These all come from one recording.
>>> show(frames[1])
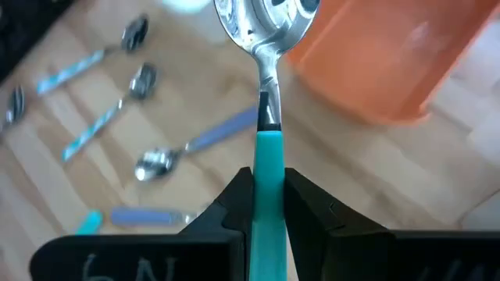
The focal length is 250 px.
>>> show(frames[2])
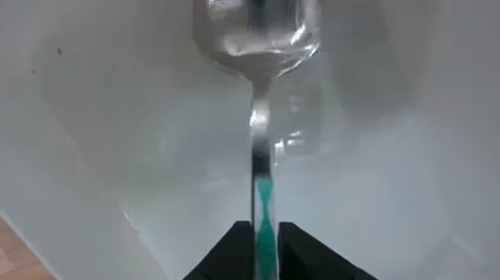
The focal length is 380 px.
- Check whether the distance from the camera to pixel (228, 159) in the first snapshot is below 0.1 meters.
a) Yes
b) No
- b) No
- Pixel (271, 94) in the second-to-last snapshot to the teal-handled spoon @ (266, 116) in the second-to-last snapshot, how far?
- 0.009 meters.
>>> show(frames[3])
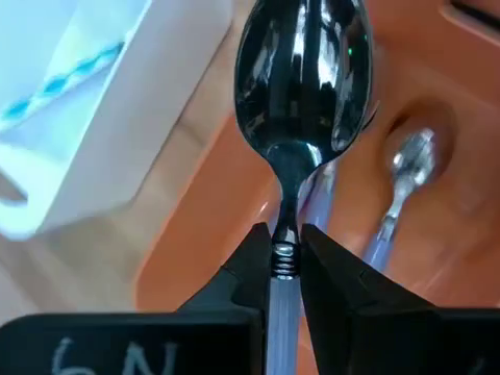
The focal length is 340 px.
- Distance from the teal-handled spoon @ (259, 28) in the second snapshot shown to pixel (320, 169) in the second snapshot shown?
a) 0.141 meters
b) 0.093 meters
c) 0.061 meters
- c) 0.061 meters
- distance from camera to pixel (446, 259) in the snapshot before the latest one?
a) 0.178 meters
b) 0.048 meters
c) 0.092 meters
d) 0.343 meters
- a) 0.178 meters
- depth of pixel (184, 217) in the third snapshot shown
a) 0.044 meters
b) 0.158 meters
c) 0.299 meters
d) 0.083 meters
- b) 0.158 meters
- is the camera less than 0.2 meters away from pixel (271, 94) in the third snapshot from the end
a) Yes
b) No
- a) Yes
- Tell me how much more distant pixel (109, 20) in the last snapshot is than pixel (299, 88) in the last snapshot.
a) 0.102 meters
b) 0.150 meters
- b) 0.150 meters
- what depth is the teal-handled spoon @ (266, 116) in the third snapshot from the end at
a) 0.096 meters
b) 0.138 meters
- a) 0.096 meters
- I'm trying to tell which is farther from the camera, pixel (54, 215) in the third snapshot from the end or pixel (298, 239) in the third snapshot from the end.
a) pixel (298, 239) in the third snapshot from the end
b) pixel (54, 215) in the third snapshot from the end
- b) pixel (54, 215) in the third snapshot from the end
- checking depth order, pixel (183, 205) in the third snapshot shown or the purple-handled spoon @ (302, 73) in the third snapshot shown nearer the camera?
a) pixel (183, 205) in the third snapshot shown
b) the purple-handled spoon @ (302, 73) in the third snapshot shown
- b) the purple-handled spoon @ (302, 73) in the third snapshot shown
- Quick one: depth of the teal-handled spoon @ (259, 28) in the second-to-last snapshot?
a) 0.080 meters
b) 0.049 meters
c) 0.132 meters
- c) 0.132 meters
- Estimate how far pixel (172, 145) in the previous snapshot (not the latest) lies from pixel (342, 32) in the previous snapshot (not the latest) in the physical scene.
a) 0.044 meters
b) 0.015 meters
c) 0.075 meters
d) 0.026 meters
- c) 0.075 meters
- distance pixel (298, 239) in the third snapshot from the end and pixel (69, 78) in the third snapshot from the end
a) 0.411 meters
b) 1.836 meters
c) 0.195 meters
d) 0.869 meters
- a) 0.411 meters
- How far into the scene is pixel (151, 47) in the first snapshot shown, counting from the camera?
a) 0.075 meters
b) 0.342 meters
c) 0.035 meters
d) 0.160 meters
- b) 0.342 meters
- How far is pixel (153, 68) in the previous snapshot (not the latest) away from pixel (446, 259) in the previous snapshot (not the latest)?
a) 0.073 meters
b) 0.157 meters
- b) 0.157 meters
